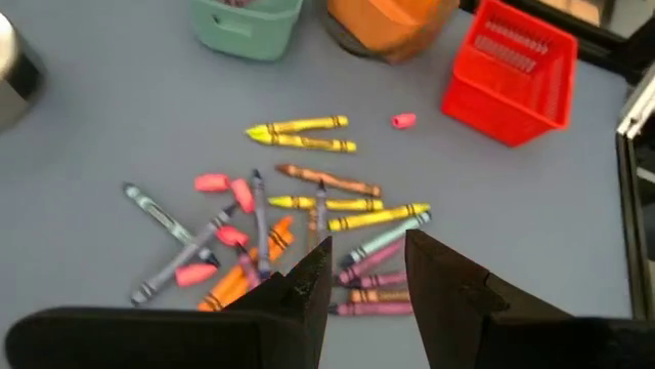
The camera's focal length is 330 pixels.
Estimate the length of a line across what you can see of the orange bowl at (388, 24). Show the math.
Actual size ≈ 12.4 cm
Edges: (328, 31), (440, 31)
Apparent size = 440 − 328 = 112 px
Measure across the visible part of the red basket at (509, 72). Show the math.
Actual size ≈ 11.7 cm
Edges: (457, 51), (570, 104)
Apparent size = √((570 − 457)² + (104 − 51)²) = 125 px
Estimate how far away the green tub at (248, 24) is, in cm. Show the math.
Actual size ≈ 9.2 cm
Edges: (193, 30), (292, 30)
Apparent size = 292 − 193 = 99 px
Distance from the camera = focal length × actual size / apparent size = 330 × 9.2 / 99 = 30.7 cm
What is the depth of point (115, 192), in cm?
24.5
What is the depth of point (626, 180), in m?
0.353
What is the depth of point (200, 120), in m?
0.288
